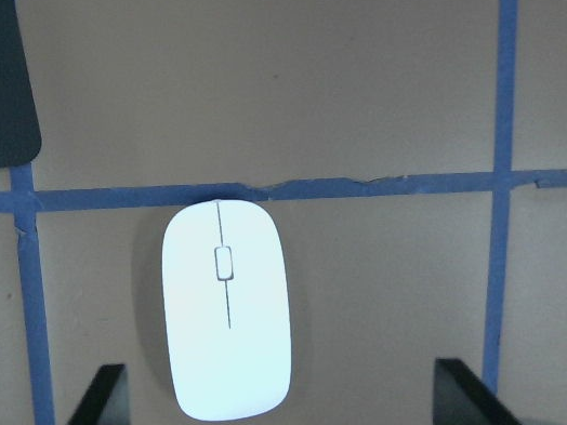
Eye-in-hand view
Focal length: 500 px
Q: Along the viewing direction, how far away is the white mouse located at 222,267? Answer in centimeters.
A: 23.1
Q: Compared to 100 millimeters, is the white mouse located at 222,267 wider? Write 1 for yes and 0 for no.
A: 0
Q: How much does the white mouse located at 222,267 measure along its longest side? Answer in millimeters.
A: 110
